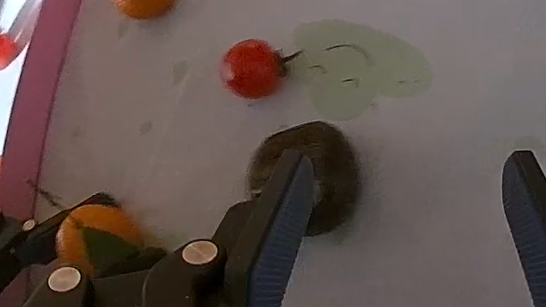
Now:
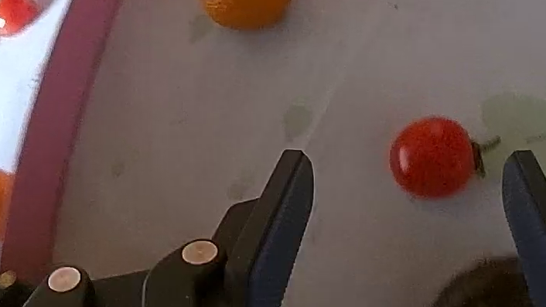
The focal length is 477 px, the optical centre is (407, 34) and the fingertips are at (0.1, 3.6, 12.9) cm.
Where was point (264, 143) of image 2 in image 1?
[161, 90]
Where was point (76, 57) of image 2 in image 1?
[45, 68]
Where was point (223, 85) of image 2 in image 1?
[137, 60]
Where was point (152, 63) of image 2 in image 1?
[95, 59]
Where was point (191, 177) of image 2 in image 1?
[118, 125]
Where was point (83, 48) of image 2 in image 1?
[49, 61]
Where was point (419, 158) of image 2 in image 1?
[238, 69]
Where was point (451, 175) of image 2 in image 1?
[262, 78]
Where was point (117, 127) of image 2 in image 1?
[74, 107]
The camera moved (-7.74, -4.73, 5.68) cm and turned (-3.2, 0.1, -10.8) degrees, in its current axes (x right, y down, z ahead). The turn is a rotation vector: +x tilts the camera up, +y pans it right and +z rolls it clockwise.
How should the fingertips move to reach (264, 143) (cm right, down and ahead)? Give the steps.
Match in image 1: (161, 90)
Lens distortion: noticeable, but triangulation still works here
Corrected for the turn = (161, 90) rotated by (3.2, -0.1, 10.8) degrees = (157, 16)
Shift in y = 16 − 143 = -127 px
Pixels from centre = 16 − 34 = -18 px
Depth = (focal length × move down − pixels from centre × move ahead) / shift = (477 × (-4.73) − (-18) × 5.68) / (-127) = (-2256.21 − (-102.24)) / (-127) = -2153.97 / (-127) = 17.0 cm
Right of the camera ≈ -5.3 cm
Down from the camera ≈ 4.1 cm
From the fingertips = (right, down, depth) − fingertips = (-5.3, 4.1, 17.0) − (0.1, 3.6, 12.9) = (-5.4, 0.5, 4.1) cm
Would the fingertips close on that exact spot? no
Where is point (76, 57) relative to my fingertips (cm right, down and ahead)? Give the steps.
Match in image 1: (45, 68)
Lens distortion: too large to triangulate
Depth by eye ≈ 17.7 cm
Right of the camera ≈ -14.9 cm
Down from the camera ≈ 1.0 cm
From the fingertips = (right, down, depth) − fingertips = (-14.9, 1.0, 17.7) − (0.1, 3.6, 12.9) = (-15.0, -2.6, 4.8) cm
Would the fingertips close on that exact spot? no
